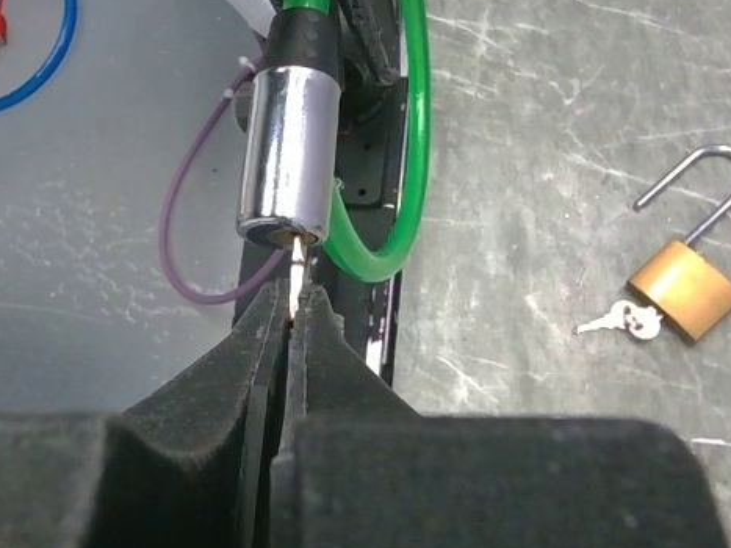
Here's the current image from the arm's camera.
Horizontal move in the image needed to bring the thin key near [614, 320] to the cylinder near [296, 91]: left.
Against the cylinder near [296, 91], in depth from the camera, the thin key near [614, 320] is farther.
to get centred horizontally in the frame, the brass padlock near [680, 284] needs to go left.
